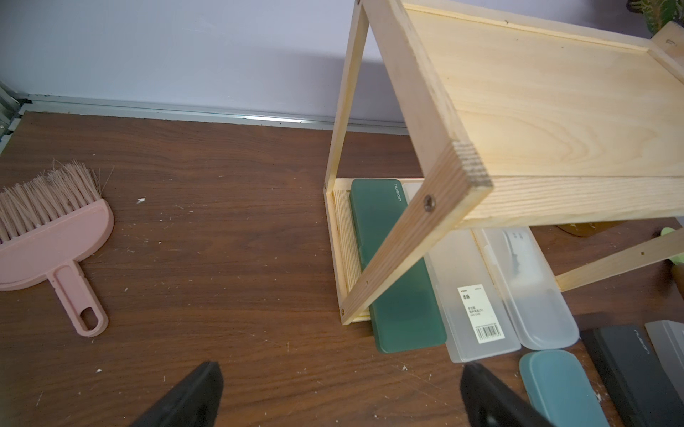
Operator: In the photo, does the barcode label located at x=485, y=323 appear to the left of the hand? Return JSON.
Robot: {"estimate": false}
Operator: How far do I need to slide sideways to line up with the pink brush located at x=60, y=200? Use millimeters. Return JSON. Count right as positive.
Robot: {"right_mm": -318}
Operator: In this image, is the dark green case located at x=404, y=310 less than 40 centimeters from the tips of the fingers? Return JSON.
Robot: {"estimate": true}
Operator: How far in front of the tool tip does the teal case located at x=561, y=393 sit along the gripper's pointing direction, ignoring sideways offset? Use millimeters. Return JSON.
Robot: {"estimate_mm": 100}
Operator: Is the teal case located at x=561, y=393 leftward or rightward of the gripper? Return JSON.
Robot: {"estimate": "right"}
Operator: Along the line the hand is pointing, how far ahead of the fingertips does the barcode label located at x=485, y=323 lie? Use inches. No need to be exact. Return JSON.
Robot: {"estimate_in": 5}
